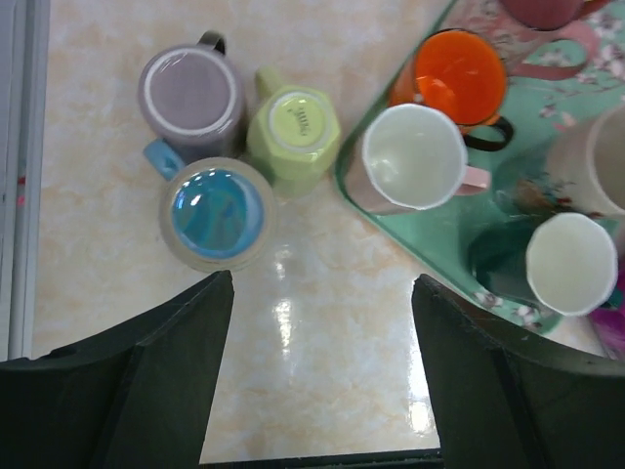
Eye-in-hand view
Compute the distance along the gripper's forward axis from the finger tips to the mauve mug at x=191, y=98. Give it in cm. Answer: 19.1 centimeters
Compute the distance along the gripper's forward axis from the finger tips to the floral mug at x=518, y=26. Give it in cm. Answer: 24.7 centimeters
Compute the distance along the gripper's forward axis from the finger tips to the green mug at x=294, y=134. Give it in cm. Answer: 15.9 centimeters
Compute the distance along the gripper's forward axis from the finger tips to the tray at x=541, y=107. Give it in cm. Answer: 31.4 centimeters
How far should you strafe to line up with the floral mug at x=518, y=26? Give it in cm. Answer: right: 16.0 centimeters
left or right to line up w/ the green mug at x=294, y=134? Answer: left
